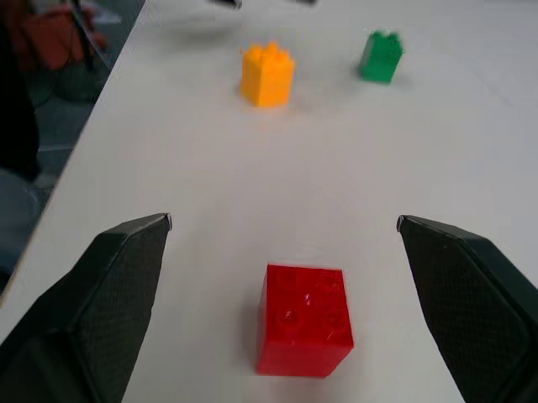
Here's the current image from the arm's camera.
> For my lab report, what is the width of the yellow-orange cube at [267, 67]? Round it.
4 cm
> Range to the yellow-orange cube at [267, 67]? Round it.
25 cm
> If I drew a straight line from the red cube at [305, 336] to the green cube at [383, 50], how long would it be? Round it.
30 cm
> What is the depth value of the red cube at [305, 336]? Round it.
12 cm
